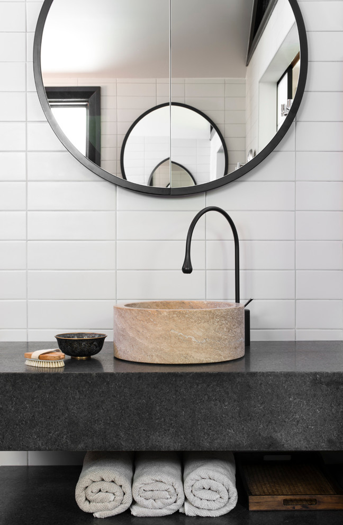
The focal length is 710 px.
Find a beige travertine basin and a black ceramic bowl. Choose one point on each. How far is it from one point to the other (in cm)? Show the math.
Beige travertine basin: at (179, 331), depth ≈ 206.6 cm
Black ceramic bowl: at (80, 343), depth ≈ 214.6 cm
Difference in the image plane ≈ 30.0 cm
Depth difference = 214.6 - 206.6 = 8.0 cm
Straight-line distance = sqrt(difference in the image plane^2 + depth difference^2) = sqrt(30.0^2 + 8.0^2) = 31.0 cm
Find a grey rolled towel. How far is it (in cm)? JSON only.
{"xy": [105, 483], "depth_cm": 212.6}
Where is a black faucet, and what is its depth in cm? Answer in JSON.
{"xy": [189, 267], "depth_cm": 220.8}
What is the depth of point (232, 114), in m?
2.529
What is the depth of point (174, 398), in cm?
198.5
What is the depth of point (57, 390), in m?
1.992
